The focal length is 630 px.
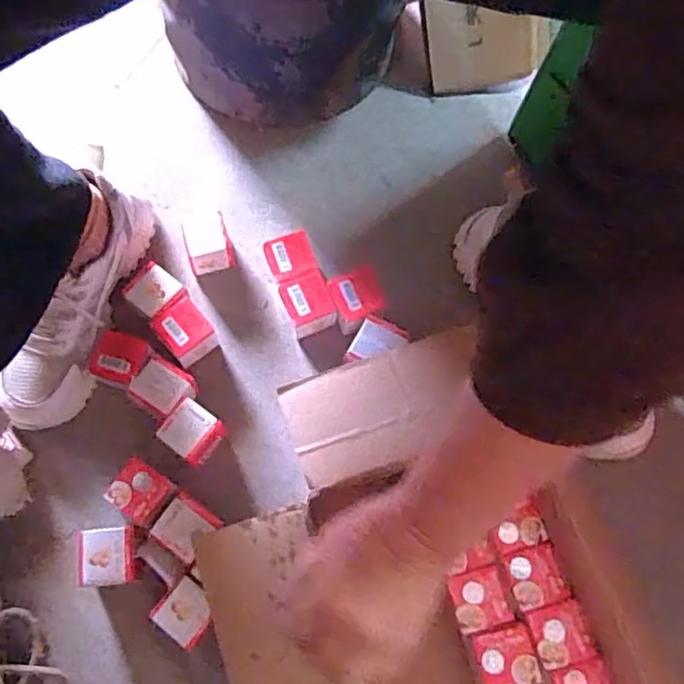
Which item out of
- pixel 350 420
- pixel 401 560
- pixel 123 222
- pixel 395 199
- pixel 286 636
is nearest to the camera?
pixel 401 560

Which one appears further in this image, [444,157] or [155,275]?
[444,157]

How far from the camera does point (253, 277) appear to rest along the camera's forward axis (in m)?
0.619

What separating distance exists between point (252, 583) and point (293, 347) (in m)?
0.227

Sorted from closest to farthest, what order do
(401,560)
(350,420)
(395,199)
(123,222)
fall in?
(401,560) < (350,420) < (123,222) < (395,199)

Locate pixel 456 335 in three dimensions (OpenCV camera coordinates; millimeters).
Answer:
(91, -5, 531)

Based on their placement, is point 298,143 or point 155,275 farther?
point 298,143

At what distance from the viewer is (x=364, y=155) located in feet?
2.184

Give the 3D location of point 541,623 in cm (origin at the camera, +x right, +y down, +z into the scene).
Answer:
(14.8, 21.2, 49.3)

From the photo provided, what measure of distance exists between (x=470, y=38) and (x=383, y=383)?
0.385 meters

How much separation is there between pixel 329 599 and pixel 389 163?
45.1 centimetres

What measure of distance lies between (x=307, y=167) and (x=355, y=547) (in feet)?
1.381

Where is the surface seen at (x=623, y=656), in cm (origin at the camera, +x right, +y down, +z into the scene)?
(20.3, 22.9, 48.5)

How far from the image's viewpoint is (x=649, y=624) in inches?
19.82

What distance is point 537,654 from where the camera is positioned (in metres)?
0.488

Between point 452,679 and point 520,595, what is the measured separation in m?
0.094

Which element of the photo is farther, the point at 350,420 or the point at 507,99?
the point at 507,99

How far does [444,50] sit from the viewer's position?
66.5 centimetres

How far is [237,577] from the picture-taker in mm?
446

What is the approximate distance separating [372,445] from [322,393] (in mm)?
57

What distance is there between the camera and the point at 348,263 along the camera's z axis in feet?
2.018

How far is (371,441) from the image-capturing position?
48.2 centimetres

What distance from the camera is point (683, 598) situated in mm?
528
